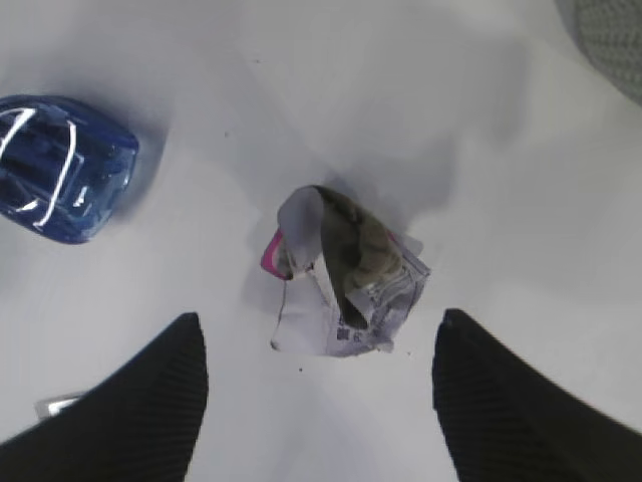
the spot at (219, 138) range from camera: 15.2 cm
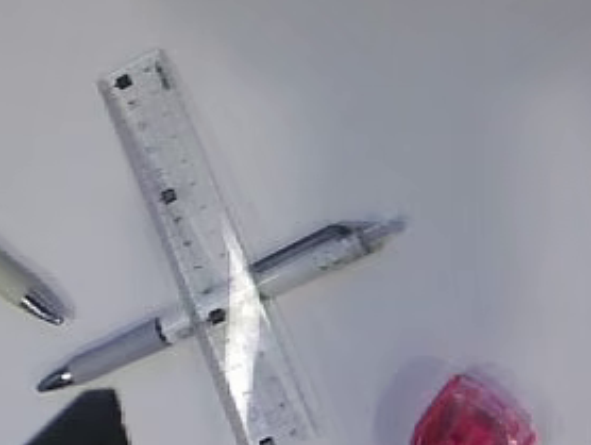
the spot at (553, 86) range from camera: 37.2 cm
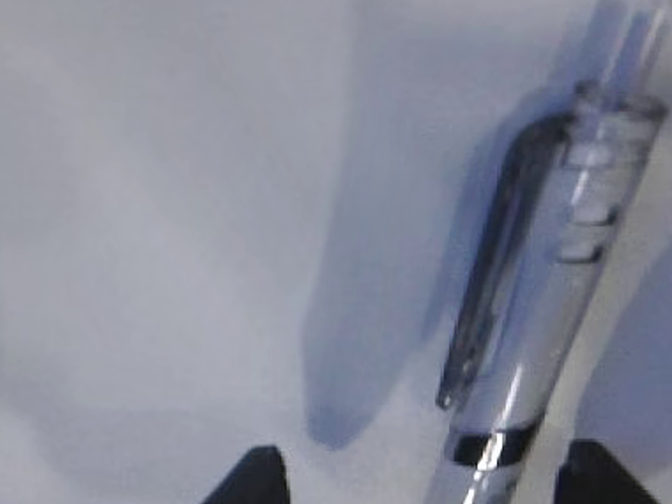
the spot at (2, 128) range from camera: 12.8 cm
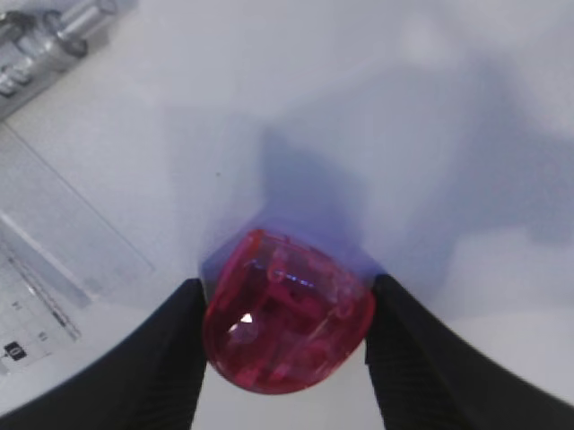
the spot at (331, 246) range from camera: 11.4 cm
